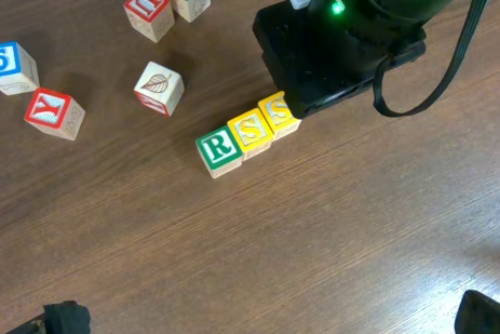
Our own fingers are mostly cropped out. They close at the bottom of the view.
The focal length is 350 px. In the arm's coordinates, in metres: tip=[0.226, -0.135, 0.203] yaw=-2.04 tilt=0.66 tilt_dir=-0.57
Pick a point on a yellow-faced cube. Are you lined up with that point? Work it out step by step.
Yellow-faced cube: pixel (253, 133)
Where the gripper would land if lowered straight down: (241, 282)
Gap right in the picture: about 0.006 m
Gap up in the picture: about 0.124 m
Picture right, in the arm's axes = (cos(yaw), sin(yaw)) = (cos(-2.04), sin(-2.04)) = (-0.452, -0.892)
Picture up, in the arm's axes = (-sin(yaw), cos(yaw)) = (0.892, -0.452)
Move = gap right * picture right + gap up * picture up = 0.006 * (-0.452, -0.892) + 0.124 * (0.892, -0.452) = (0.108, -0.061) m
Goal = tip + move = (0.226, -0.135) + (0.108, -0.061) = (0.334, -0.196) m
Length of the move = sqrt(0.108^2 + (-0.061)^2) = 0.124 m
Lined up (within 0.02 m)? 0.124 >= 0.02, so no
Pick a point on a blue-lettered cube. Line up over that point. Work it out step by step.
Blue-lettered cube: pixel (8, 64)
Where the gripper would land if lowered straight down: (241, 282)
Gap right in the picture: about -0.199 m
Gap up in the picture: about 0.177 m
Picture right, in the arm's axes = (cos(yaw), sin(yaw)) = (cos(-2.04), sin(-2.04)) = (-0.452, -0.892)
Picture up, in the arm's axes = (-sin(yaw), cos(yaw)) = (0.892, -0.452)
Move = gap right * picture right + gap up * picture up = -0.199 * (-0.452, -0.892) + 0.177 * (0.892, -0.452) = (0.248, 0.098) m
Goal = tip + move = (0.226, -0.135) + (0.248, 0.098) = (0.474, -0.037) m
Length of the move = sqrt(0.248^2 + 0.098^2) = 0.267 m
Lined up already (within 0.02 m)? 0.267 >= 0.02, so no
